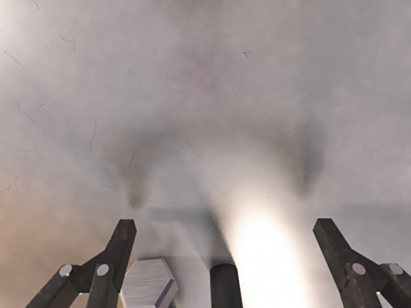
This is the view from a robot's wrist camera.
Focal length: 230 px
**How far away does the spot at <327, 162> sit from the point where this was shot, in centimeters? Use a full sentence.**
The spot at <327, 162> appears at a camera distance of 11.2 cm.

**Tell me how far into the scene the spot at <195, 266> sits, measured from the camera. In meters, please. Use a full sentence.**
The depth of the spot at <195, 266> is 0.164 m.

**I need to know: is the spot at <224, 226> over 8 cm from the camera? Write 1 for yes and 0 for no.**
1

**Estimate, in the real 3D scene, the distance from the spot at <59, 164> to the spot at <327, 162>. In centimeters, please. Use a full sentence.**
A string stretched from the spot at <59, 164> to the spot at <327, 162> would measure 12.5 cm.

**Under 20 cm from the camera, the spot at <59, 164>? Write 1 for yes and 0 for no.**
1

